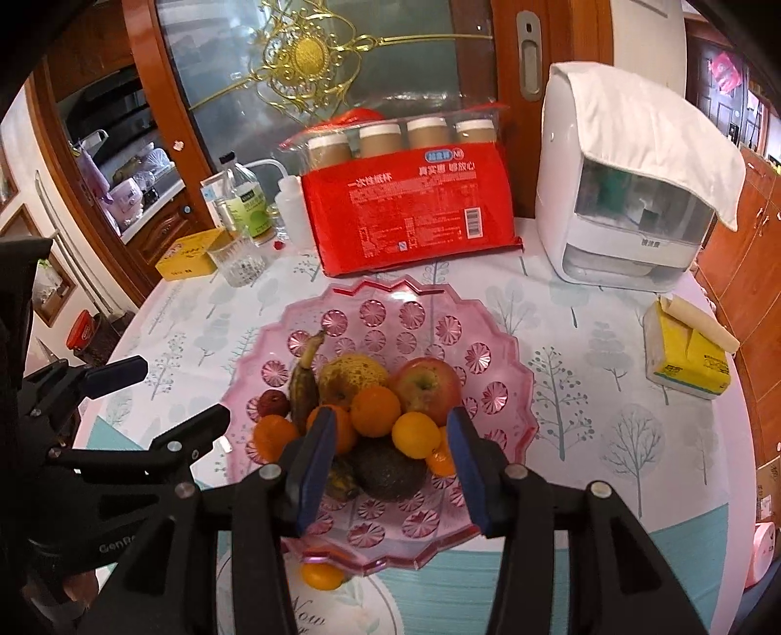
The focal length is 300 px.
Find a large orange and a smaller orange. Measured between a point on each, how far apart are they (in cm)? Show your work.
Large orange: at (375, 409), depth: about 21.2 cm
Smaller orange: at (272, 433), depth: about 22.1 cm
Difference in the image plane: about 9.0 cm
Depth difference = 22.1 - 21.2 = 0.9 cm
Distance = sqrt(difference in the image plane^2 + depth difference^2) = sqrt(9.0^2 + 0.9^2) = 9.0 cm
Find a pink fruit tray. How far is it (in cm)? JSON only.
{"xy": [400, 320], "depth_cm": 31.9}
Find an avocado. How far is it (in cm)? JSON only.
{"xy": [386, 475], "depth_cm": 20.3}
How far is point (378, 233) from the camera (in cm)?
37.1
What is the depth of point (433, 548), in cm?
15.9
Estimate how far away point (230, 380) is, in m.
0.35
